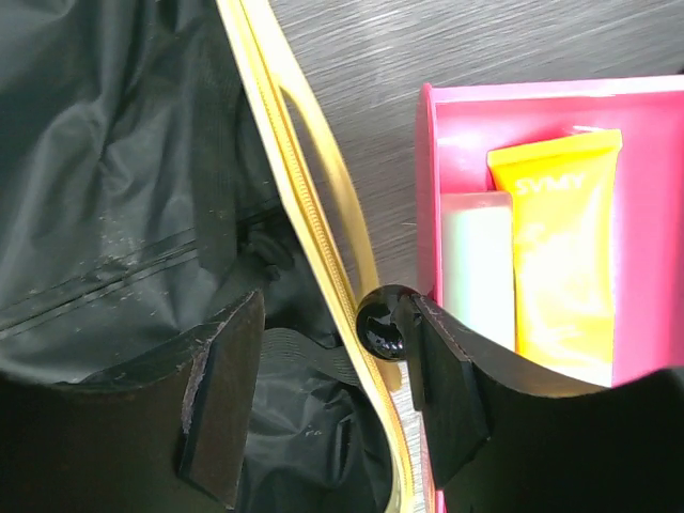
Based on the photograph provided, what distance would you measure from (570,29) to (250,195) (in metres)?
0.246

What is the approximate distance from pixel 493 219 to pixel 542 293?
3.9cm

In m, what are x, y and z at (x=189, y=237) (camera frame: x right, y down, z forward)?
(-0.095, -0.011, 0.257)

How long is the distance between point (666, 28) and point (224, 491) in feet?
1.267

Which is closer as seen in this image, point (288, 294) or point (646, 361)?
point (646, 361)

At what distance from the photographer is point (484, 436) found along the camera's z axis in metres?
0.073

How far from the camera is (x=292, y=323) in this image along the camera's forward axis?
27.2cm

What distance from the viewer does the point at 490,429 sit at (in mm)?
71

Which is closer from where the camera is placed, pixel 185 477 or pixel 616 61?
pixel 185 477

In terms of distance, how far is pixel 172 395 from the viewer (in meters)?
0.071

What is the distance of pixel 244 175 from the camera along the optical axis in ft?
0.778

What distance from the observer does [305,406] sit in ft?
0.916

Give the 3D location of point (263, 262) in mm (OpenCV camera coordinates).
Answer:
(-48, 4, 252)

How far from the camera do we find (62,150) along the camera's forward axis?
0.245 metres

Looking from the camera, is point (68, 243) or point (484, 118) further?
point (68, 243)

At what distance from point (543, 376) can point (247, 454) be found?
0.264m

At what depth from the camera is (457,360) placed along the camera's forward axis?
0.090 meters
